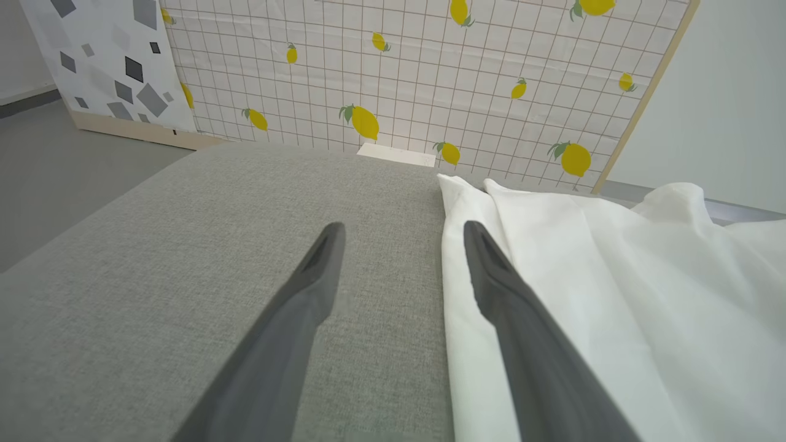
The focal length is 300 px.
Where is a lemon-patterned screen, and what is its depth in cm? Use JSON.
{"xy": [400, 73], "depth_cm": 75.7}
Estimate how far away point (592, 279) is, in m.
0.22
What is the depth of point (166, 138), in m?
1.01
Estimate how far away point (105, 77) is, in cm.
91.9
